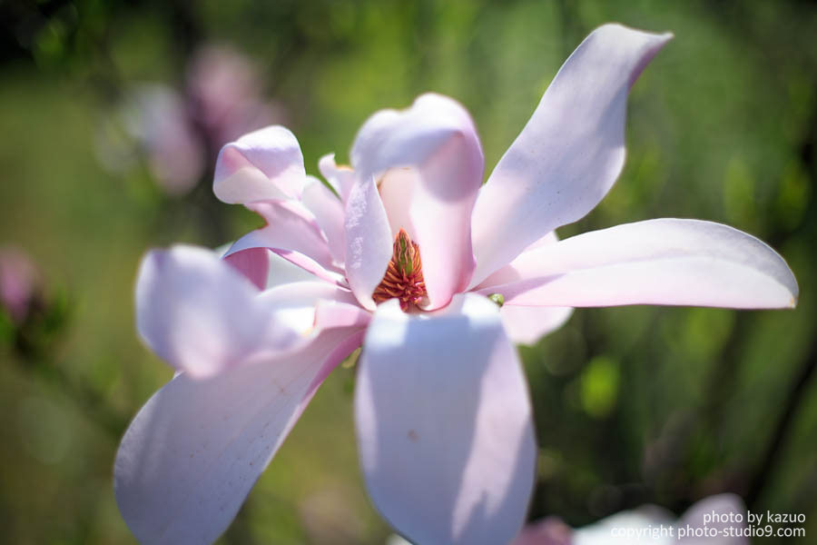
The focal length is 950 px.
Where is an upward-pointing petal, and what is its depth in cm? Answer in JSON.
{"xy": [563, 148], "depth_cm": 22.8}
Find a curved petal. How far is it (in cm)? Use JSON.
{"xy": [652, 268], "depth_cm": 21.4}
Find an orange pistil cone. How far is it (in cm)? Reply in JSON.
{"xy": [402, 274], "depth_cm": 25.6}
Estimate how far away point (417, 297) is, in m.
0.25
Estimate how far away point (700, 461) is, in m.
0.35
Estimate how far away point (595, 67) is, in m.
0.22
